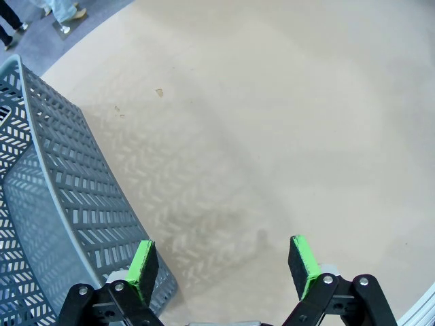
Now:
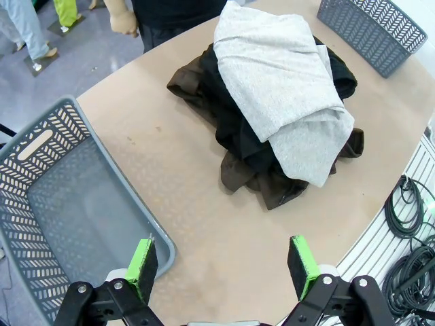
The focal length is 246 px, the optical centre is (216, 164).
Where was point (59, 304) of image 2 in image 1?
out of view
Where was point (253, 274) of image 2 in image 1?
out of view
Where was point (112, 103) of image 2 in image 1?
[100, 58]
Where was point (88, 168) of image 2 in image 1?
[63, 152]
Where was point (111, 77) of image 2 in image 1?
[104, 25]
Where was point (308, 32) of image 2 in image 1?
out of view
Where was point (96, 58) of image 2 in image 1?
hidden
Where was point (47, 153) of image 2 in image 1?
[13, 134]
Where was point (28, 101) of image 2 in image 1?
hidden
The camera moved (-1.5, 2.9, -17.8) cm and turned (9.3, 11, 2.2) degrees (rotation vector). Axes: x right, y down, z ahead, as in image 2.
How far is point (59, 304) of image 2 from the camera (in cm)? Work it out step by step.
In image 1: out of view, so can't triangulate
Estimated depth ≈ 27.4 cm
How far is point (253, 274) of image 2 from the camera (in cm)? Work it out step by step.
In image 1: out of view, so can't triangulate
Estimated depth ≈ 37.6 cm
